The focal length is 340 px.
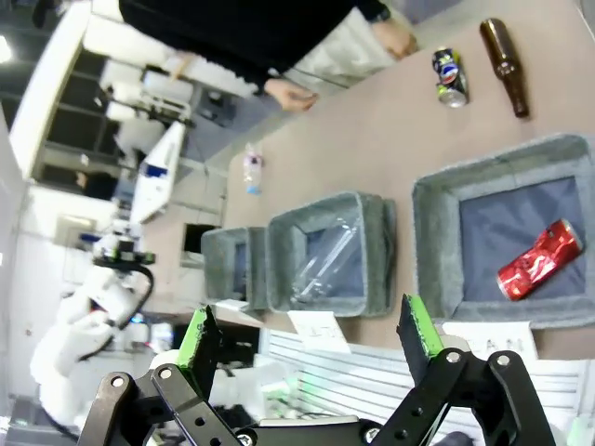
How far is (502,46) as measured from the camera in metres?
0.425

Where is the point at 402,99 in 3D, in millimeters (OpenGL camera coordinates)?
(218, 270, -650)

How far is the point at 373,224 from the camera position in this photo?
0.578m

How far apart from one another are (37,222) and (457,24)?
6.133 m

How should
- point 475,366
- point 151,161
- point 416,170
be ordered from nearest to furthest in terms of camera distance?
point 475,366
point 416,170
point 151,161

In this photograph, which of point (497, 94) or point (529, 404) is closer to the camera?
point (529, 404)

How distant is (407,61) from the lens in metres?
0.646

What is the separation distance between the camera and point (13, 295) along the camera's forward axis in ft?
12.992

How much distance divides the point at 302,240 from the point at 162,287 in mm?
1607

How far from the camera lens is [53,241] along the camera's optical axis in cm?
465.6

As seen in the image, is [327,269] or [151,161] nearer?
[327,269]

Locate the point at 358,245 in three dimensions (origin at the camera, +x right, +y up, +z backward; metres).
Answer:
(0.123, -0.034, -0.679)

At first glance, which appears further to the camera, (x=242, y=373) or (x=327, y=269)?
(x=242, y=373)

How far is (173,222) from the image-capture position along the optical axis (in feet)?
7.133

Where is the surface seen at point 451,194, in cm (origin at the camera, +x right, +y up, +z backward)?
(25.2, 5.6, -51.4)

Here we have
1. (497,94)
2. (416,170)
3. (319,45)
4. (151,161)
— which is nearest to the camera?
(497,94)

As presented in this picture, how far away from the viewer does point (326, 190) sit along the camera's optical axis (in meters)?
0.799

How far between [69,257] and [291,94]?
5561 mm

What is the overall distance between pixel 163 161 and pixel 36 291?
13.427ft

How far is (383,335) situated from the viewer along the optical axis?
600 millimetres

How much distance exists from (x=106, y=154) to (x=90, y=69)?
4.691 feet

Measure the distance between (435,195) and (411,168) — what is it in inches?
4.63

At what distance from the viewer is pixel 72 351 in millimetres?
722
